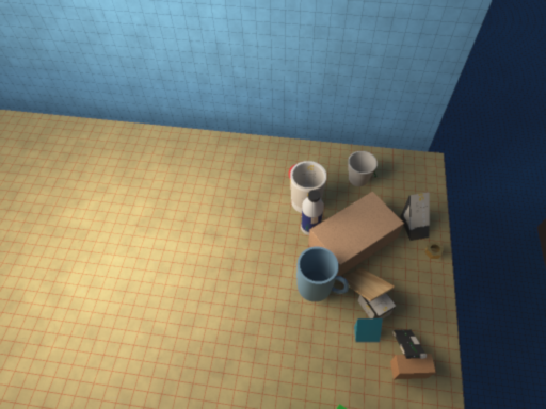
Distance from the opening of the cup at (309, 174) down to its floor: 5 in
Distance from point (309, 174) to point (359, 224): 8 in
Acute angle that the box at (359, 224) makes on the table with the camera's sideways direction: 34 deg
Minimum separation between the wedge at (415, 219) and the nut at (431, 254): 1 in
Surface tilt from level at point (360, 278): 42 deg
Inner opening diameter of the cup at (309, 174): 3 in
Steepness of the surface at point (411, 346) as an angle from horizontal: 42 deg
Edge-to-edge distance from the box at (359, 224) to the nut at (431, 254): 3 in
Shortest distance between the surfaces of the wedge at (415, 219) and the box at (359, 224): 1 in
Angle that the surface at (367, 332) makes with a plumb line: 32 deg
